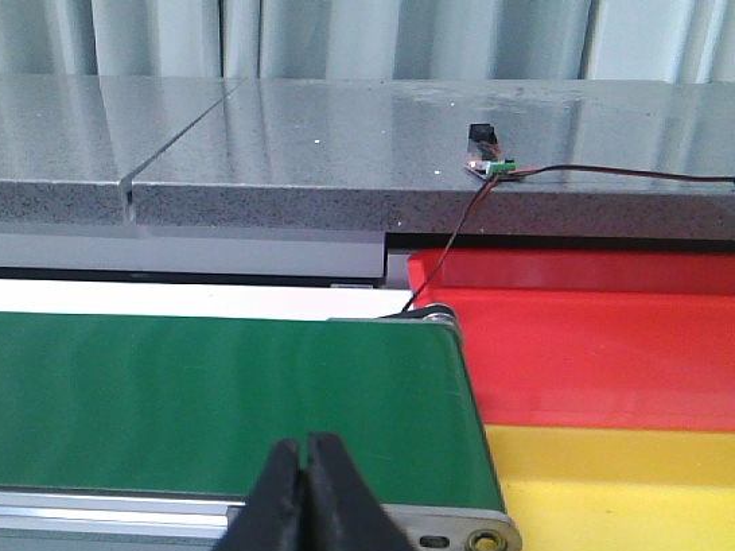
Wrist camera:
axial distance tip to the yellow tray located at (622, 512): 19.2 centimeters.
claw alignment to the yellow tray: 16.4 centimeters right / 15.1 centimeters down.
